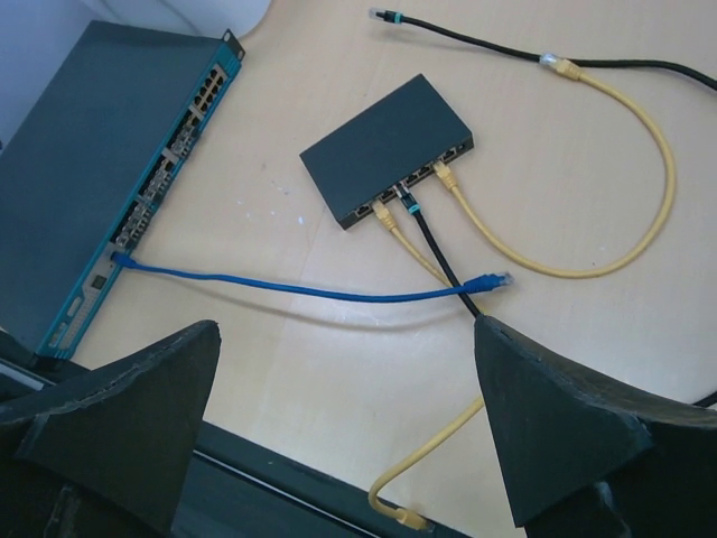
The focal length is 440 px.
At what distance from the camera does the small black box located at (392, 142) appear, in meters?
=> Roughly 0.446 m.
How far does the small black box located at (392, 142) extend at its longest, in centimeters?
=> Roughly 15.3 cm.
